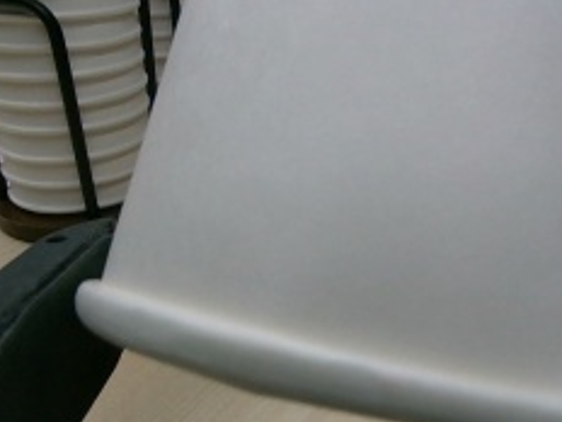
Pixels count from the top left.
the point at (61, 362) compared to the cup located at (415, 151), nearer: cup located at (415, 151)
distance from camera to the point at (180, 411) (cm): 20.3
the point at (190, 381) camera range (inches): 8.4
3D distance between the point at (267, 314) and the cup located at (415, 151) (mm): 23
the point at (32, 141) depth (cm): 28.1
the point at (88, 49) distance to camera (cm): 26.4
